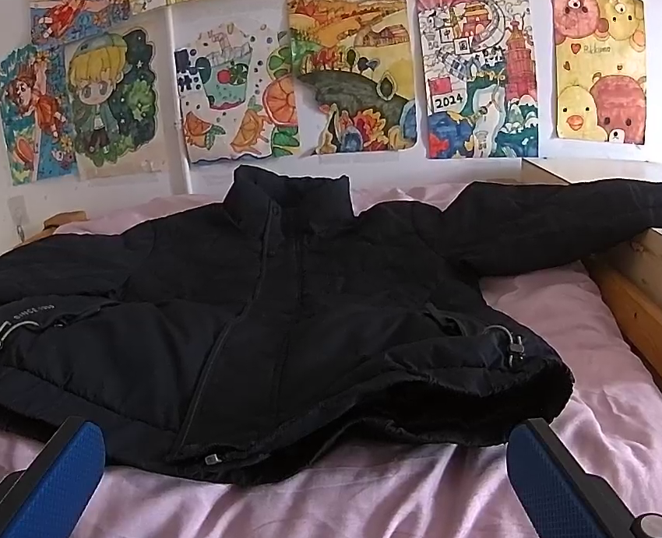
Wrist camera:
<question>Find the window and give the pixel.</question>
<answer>This image doesn't seem to have a window in it.</answer>
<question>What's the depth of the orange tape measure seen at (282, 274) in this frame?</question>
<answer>I can't see the orange tape measure here.</answer>
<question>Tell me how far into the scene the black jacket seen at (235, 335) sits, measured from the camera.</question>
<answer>47.8 cm.</answer>
